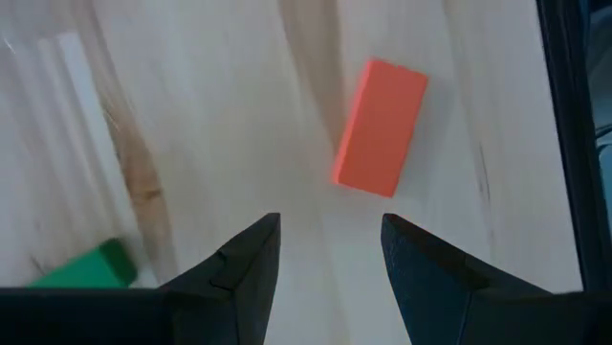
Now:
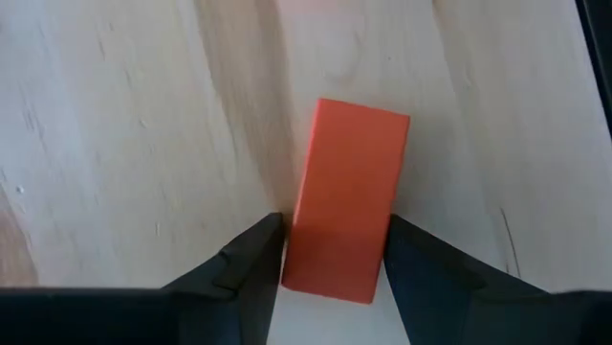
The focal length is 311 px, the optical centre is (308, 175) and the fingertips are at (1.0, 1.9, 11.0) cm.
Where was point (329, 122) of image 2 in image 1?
[374, 79]
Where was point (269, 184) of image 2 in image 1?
[325, 122]
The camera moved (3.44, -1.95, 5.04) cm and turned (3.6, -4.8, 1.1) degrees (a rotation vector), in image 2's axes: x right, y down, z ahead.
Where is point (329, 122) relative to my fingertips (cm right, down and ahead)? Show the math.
Match in image 1: (374, 79)
Lens distortion: small
Corrected for the turn = (374, 79) rotated by (-3.6, 4.8, -1.1) degrees = (399, 97)
Shift in x = 399 - 329 = 70 px
Pixels from centre = 399 - 308 = 91 px
Depth = (focal length · move right - pixels from centre · move ahead) / shift = (311 · 3.44 - 91 · 5.04) / 70 = (1069.84 - 458.64) / 70 = 611.2 / 70 = 8.7 cm
Right of the camera = (x - centre x) · depth / focal length = (329 - 308) · 8.7 / 311 = 0.6 cm
Down from the camera = (y - centre y) · depth / focal length = (122 - 175) · 8.7 / 311 = -1.5 cm
Offset = (right, down, depth) - fingertips = (0.6, -1.5, 8.7) - (1.0, 1.9, 11.0) = (-0.4, -3.4, -2.3) cm
Between the fingers? no
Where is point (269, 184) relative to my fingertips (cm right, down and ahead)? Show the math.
Match in image 1: (325, 122)
Lens distortion: small
Corrected for the turn = (325, 122) rotated by (-3.6, 4.8, -1.1) degrees = (350, 141)
Shift in x = 350 - 269 = 81 px
Pixels from centre = 350 - 308 = 42 px
Depth = (focal length · move right - pixels from centre · move ahead) / shift = (311 · 3.44 - 42 · 5.04) / 81 = (1069.84 - 211.68) / 81 = 858.16 / 81 = 10.6 cm
Right of the camera = (x - centre x) · depth / focal length = (269 - 308) · 10.6 / 311 = -1.3 cm
Down from the camera = (y - centre y) · depth / focal length = (184 - 175) · 10.6 / 311 = 0.3 cm
Offset = (right, down, depth) - fingertips = (-1.3, 0.3, 10.6) - (1.0, 1.9, 11.0) = (-2.3, -1.6, -0.4) cm
Between the fingers? maybe
